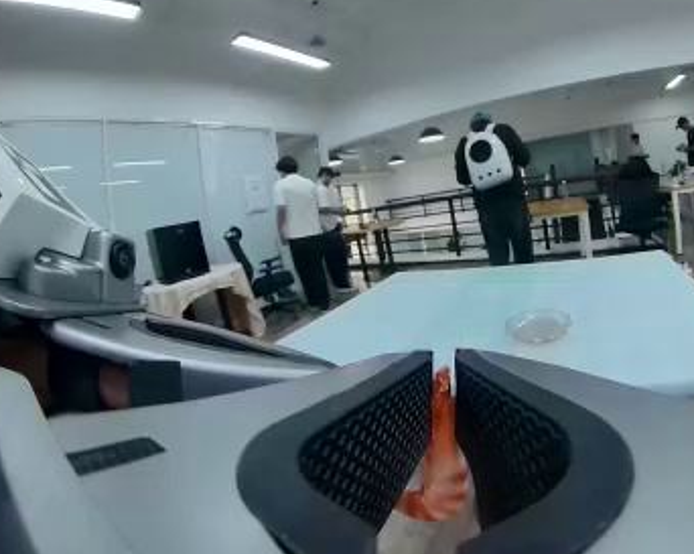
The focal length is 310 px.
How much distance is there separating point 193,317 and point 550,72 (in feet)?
15.32

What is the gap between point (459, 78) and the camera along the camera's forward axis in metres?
3.09

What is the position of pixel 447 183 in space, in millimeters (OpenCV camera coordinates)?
(1804, -1699, 5291)

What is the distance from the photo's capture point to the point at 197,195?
3.46 m

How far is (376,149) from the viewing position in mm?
5607

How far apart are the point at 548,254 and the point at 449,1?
3.50 metres

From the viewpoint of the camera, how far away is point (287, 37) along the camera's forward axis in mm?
3474

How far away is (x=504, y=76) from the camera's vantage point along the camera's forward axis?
108.13 inches

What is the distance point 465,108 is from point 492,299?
130.44 inches

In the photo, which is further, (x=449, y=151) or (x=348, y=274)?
(x=449, y=151)

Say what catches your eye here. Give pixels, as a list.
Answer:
- orange shrimp (441,467)

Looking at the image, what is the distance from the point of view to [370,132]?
415.9cm

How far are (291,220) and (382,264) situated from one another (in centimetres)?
152.8

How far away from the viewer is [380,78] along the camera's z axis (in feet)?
12.38

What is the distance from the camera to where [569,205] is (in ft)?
7.32

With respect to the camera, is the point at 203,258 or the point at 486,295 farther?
the point at 203,258

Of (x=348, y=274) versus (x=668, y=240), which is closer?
(x=668, y=240)

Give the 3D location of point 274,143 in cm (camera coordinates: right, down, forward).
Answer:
(-105.7, -176.0, 408.0)
